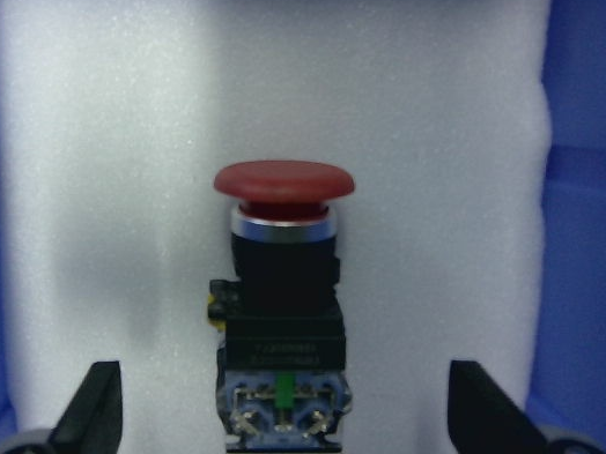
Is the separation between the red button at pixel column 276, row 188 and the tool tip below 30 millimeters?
Nope
